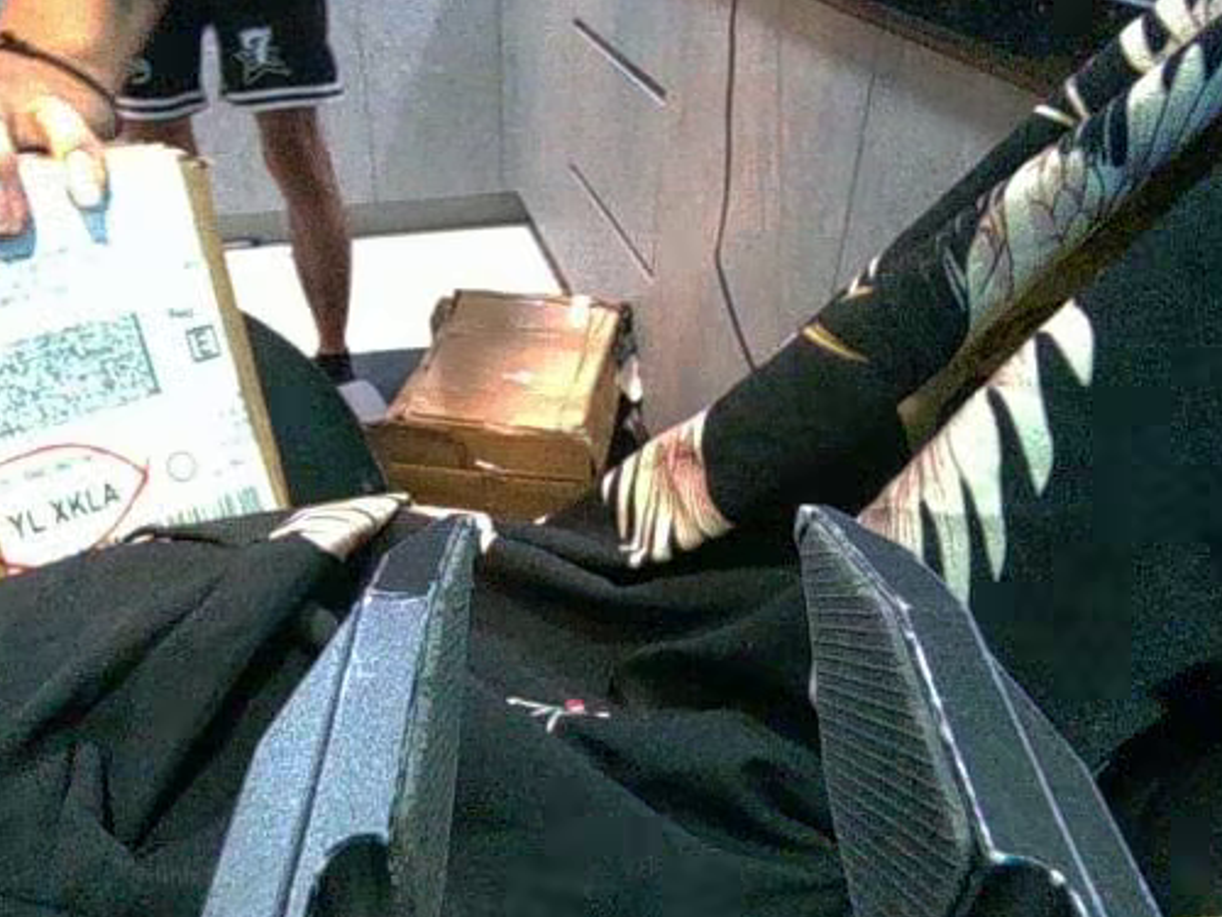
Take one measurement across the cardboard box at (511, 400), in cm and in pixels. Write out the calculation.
Physical span ≈ 25.3 cm
Edge pixels: (408, 382), (615, 420)
Span in pixels = √((615 − 408)² + (420 − 382)²) = 210 px
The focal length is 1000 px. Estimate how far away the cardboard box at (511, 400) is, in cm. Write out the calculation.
Depth = focal length × physical span / span in pixels = 1000 × 25.3 / 210 = 120.5 cm
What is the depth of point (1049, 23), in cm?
55.2
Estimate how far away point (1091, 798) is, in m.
0.069
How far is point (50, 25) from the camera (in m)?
0.398
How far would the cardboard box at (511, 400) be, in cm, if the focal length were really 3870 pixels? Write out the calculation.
Depth = focal length × physical span / span in pixels = 3870 × 25.3 / 210 = 466.2 cm
